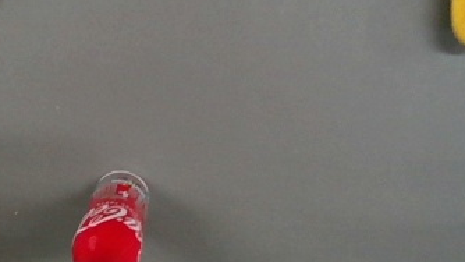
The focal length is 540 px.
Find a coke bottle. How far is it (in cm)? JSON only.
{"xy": [109, 237], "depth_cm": 38.5}
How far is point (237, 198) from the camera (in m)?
0.507
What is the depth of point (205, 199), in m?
0.507
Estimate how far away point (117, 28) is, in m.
0.469
